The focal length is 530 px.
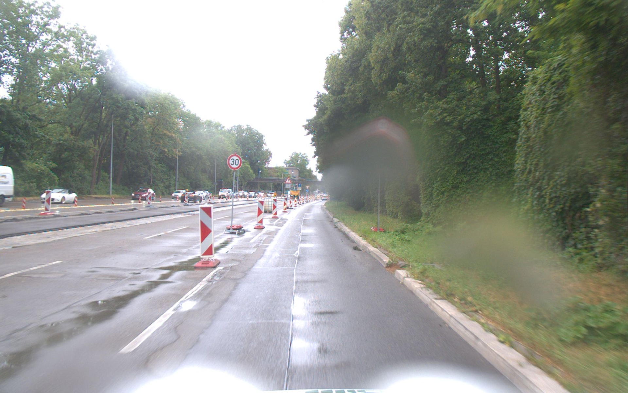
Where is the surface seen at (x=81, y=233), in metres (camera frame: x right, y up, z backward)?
(-8.52, -1.38, -18.98)

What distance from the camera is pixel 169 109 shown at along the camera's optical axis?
223 ft

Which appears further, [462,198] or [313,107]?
[313,107]

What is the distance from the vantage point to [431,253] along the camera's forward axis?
41.1 ft

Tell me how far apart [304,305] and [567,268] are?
4825 mm

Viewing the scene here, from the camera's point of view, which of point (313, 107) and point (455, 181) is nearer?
point (455, 181)

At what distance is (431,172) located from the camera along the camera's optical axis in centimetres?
2097

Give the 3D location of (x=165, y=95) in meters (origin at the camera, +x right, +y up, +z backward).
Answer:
(-21.87, 13.19, -75.05)

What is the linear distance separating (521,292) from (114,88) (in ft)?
199

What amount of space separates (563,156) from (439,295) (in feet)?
18.0

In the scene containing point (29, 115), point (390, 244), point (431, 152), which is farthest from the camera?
point (29, 115)

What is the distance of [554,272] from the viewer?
25.3 feet

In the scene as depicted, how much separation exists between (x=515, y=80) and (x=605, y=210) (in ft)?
47.3

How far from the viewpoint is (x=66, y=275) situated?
31.0 feet

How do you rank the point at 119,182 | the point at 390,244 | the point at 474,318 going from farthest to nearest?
the point at 119,182 > the point at 390,244 > the point at 474,318

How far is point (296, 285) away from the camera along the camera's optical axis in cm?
903

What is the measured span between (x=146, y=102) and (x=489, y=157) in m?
48.2

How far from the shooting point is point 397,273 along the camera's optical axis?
33.9ft

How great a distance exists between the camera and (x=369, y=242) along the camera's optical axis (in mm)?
16594

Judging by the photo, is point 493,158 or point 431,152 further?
point 431,152

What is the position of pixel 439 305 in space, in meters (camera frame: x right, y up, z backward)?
(1.66, -1.47, -7.27)

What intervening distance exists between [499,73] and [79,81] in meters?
45.4

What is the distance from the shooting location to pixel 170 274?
33.5 ft
